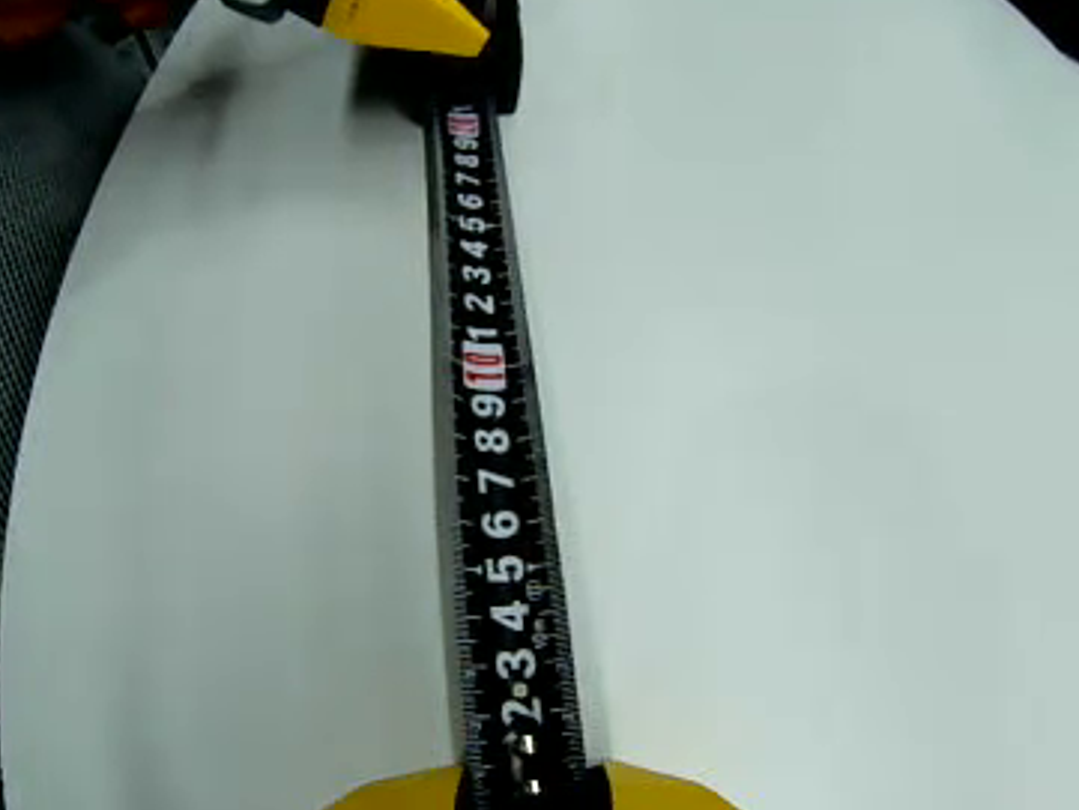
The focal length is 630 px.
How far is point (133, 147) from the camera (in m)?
0.225
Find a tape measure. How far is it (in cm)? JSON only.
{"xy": [521, 736], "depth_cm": 10.8}
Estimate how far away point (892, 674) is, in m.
0.130
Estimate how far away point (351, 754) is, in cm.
12.9
